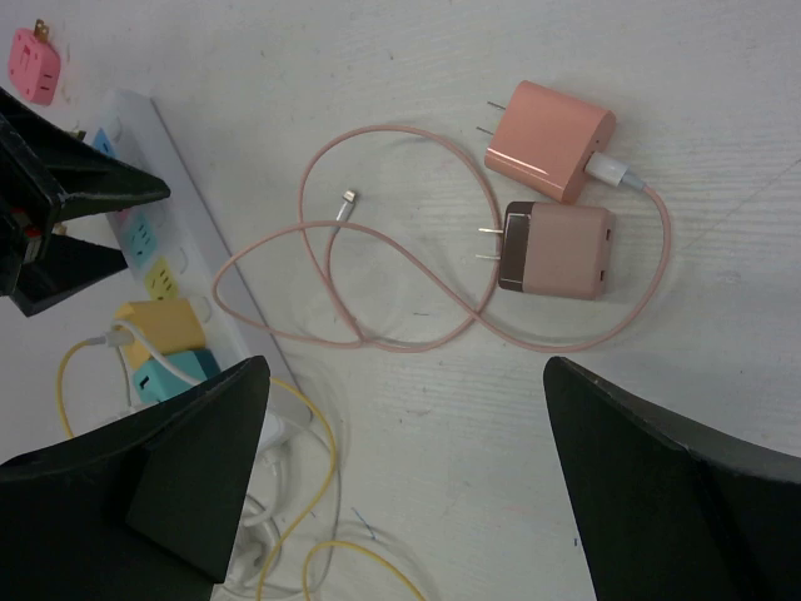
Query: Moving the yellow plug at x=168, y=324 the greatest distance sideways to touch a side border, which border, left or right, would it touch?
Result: Right
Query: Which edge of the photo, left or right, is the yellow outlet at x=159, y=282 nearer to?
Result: Left
